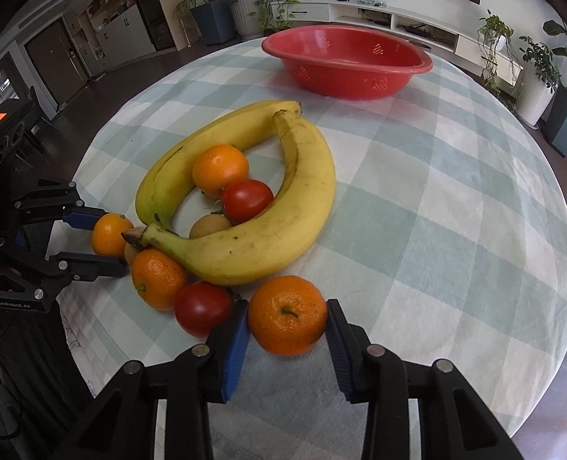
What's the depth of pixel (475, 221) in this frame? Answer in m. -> about 0.134 m
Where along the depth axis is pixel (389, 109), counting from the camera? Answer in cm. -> about 20.5 cm
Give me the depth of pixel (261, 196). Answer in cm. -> about 13.0 cm
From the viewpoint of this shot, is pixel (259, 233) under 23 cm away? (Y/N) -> Y
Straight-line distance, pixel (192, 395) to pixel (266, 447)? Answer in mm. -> about 75 mm
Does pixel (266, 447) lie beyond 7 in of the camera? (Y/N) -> N
